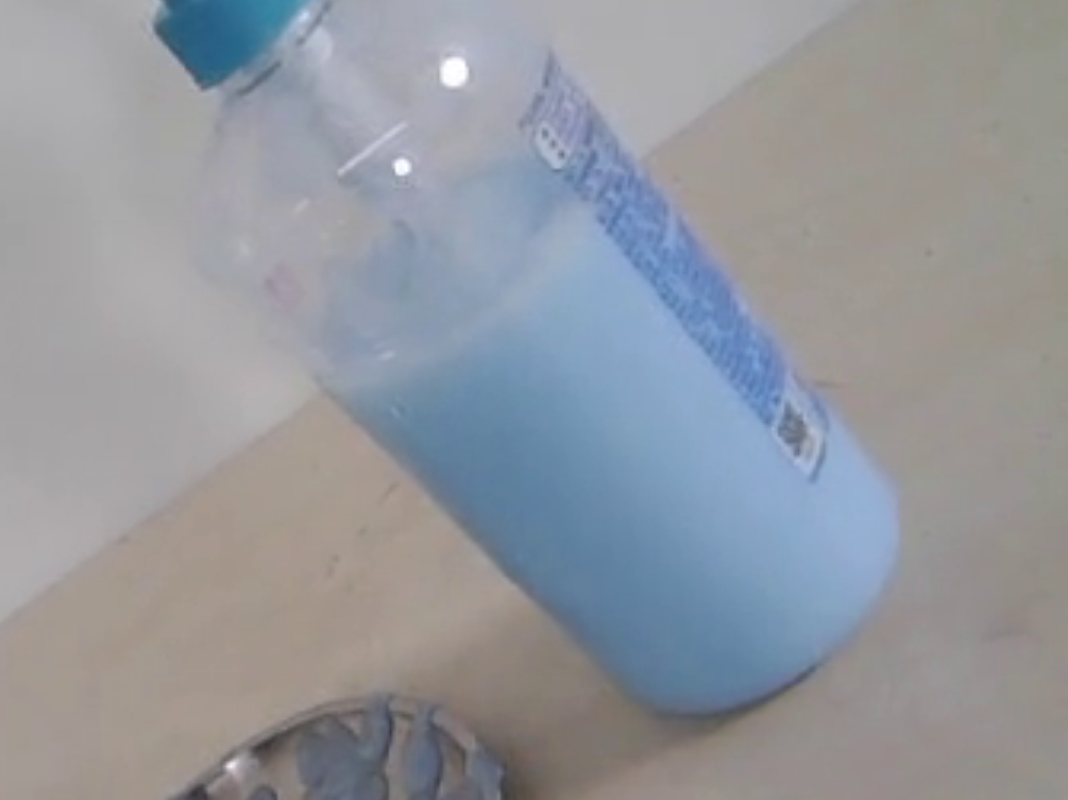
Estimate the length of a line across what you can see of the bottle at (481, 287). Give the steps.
Actual size ≈ 8.2 cm
Opposite edges: (348, 410), (630, 151)
Apparent size = √((630 − 348)² + (410 − 151)²) = 383 px
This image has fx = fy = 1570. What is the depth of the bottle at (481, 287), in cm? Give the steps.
Distance = focal length × actual size / apparent size = 1570 × 8.2 / 383 = 33.6 cm
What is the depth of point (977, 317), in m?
0.432
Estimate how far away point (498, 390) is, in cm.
33.9
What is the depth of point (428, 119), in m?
0.320
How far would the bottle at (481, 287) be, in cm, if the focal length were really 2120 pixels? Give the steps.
Distance = focal length × actual size / apparent size = 2120 × 8.2 / 383 = 45.4 cm
